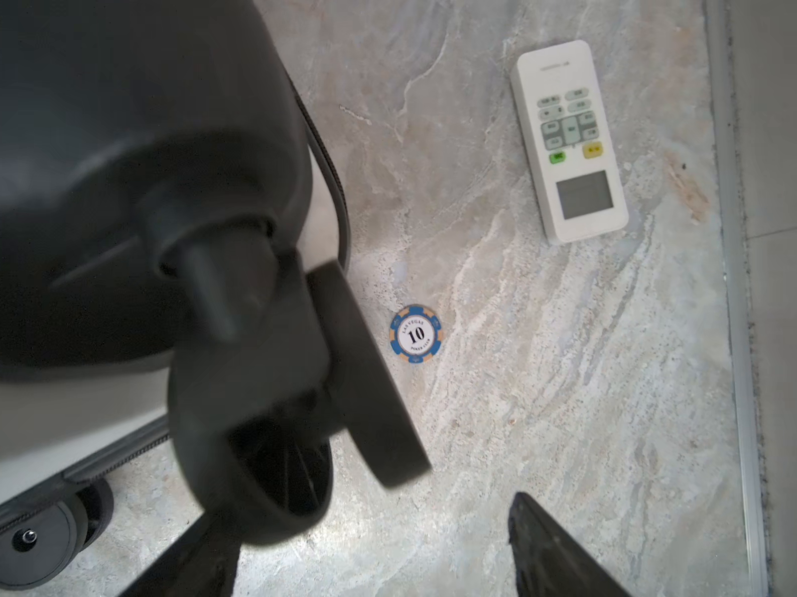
Query: The white remote control would end up on which side, left or right, if the picture were turned through 180°?
Result: left
Query: On the horizontal interval spanning the centers of the blue poker chip at <417, 333> and the white remote control, which end, right or left, is the blue poker chip at <417, 333> at?
Result: left
